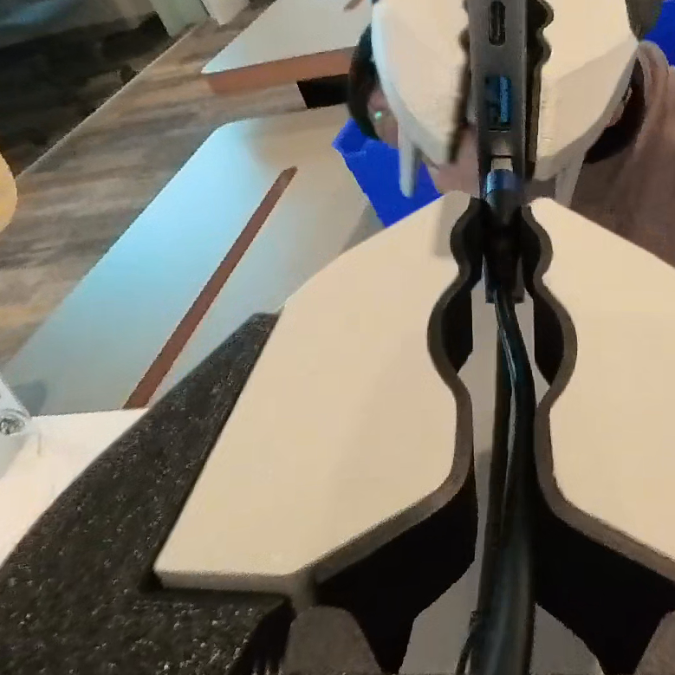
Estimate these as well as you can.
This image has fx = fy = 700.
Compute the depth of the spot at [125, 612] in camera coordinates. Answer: The camera is 0.069 meters from the spot at [125, 612].
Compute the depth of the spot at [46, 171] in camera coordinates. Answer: The camera is 3.290 meters from the spot at [46, 171].
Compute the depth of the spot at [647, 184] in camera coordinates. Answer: The camera is 0.281 meters from the spot at [647, 184].
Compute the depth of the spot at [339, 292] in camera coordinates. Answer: The camera is 0.101 meters from the spot at [339, 292].
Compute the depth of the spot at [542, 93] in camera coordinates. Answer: The camera is 0.145 meters from the spot at [542, 93].
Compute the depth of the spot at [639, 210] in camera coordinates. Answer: The camera is 0.288 meters from the spot at [639, 210].
